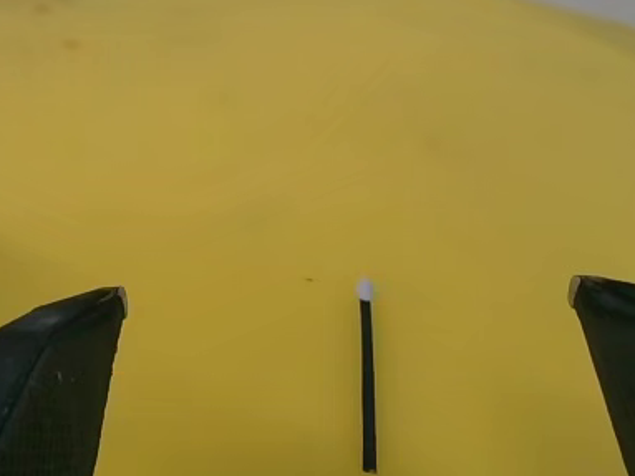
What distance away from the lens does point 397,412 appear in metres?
0.152

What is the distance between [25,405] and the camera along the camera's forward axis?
66 millimetres

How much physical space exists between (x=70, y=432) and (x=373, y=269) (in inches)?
4.53

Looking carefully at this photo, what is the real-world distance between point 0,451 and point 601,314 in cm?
8.3

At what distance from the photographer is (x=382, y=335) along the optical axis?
0.168 meters

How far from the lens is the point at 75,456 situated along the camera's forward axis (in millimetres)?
81

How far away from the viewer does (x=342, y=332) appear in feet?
0.551

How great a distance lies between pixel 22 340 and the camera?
2.91 inches

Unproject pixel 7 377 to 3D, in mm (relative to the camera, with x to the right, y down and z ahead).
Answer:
(-33, 15, 68)

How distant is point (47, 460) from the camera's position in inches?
2.81

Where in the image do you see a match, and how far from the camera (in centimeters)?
[367,382], 15.8 centimeters

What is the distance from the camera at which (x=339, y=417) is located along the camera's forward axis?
0.151 meters

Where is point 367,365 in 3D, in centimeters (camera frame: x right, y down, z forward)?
(1.2, 3.2, 16.1)
